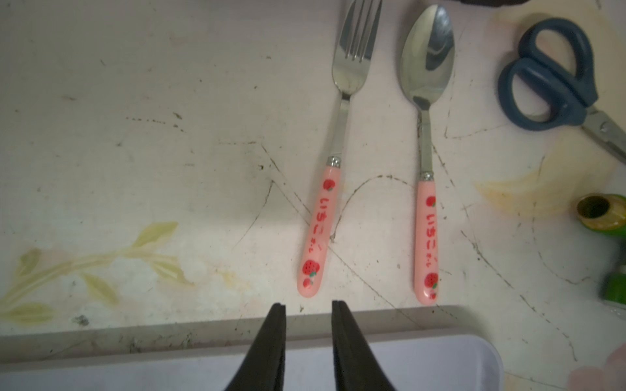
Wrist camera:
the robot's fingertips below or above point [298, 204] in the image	below
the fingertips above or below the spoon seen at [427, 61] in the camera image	below
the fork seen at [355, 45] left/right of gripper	right
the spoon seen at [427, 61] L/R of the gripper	right
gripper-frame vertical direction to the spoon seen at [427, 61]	up
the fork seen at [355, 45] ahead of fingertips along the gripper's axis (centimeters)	10.1
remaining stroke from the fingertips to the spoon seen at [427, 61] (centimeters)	9.3
